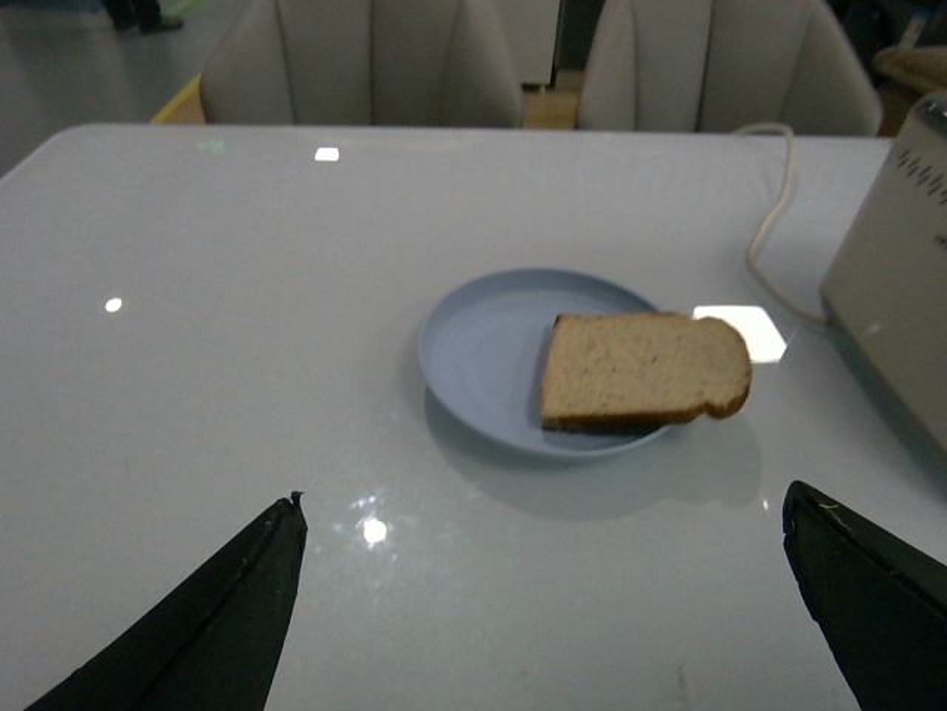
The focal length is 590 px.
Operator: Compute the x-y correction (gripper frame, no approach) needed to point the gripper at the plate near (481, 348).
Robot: Left: 3 mm, then down: 150 mm.
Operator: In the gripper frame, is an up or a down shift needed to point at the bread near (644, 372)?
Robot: Down.
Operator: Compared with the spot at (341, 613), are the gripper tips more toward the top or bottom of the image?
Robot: Top.
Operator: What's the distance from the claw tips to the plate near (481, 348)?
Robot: 359 mm.
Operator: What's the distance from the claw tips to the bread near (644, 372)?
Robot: 311 mm.
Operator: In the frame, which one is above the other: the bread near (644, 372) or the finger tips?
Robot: The bread near (644, 372).
